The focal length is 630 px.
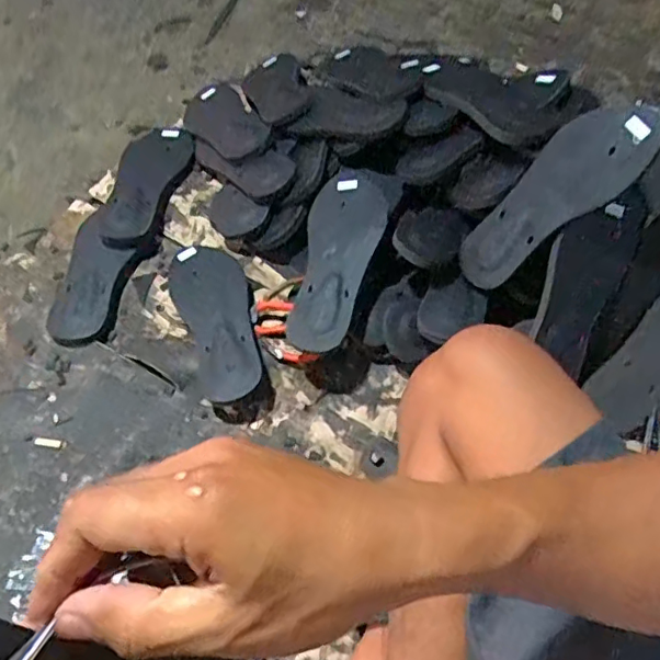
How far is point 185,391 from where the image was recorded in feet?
2.345

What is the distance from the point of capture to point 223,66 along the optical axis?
3.293 ft

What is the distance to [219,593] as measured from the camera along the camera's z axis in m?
0.222

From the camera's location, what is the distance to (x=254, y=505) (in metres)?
0.219

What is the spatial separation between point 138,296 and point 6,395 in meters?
0.190

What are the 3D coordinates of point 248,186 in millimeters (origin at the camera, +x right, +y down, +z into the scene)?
(-108, -189, 827)

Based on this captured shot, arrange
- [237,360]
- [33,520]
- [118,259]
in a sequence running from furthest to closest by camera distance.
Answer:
1. [118,259]
2. [237,360]
3. [33,520]

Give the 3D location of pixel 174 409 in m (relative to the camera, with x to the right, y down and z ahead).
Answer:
(-0.177, 0.090, 0.711)

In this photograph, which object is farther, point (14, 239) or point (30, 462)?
point (14, 239)

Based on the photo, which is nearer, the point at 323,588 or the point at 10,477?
the point at 323,588

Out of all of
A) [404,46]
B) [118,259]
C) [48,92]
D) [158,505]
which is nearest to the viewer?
[158,505]

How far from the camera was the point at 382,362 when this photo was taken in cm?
75.5

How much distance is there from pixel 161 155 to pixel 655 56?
118.0 centimetres

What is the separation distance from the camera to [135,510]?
215 mm

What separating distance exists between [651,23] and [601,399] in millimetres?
1025

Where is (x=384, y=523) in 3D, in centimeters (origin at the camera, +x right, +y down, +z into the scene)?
(2.1, 7.6, 24.4)

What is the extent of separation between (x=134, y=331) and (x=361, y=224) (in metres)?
0.306

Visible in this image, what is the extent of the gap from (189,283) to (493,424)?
448mm

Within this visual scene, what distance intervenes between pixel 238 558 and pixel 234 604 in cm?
2.1

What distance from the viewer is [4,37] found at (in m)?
1.104

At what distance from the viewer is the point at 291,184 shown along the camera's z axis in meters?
0.798

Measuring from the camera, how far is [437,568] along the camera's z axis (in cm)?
24.1

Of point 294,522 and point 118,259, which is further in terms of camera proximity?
point 118,259
